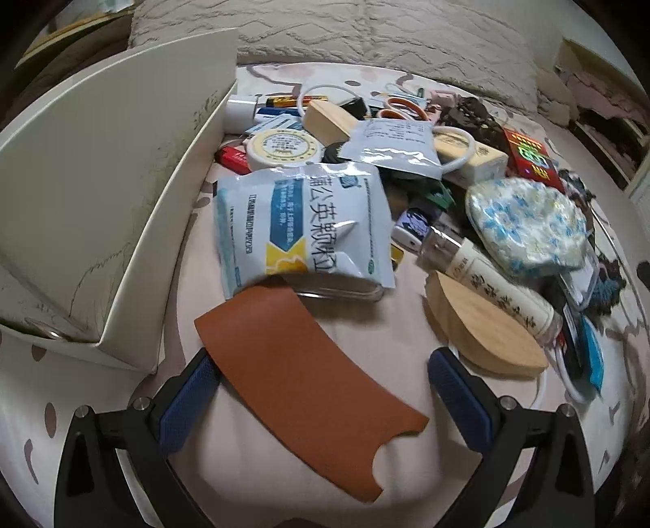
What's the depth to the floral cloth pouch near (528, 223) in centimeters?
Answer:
It's 11.3 cm away.
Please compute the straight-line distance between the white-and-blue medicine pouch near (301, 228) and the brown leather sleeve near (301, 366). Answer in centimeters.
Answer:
About 5.9 cm, straight-line.
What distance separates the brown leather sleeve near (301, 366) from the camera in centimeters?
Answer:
Depth: 9.9 cm.
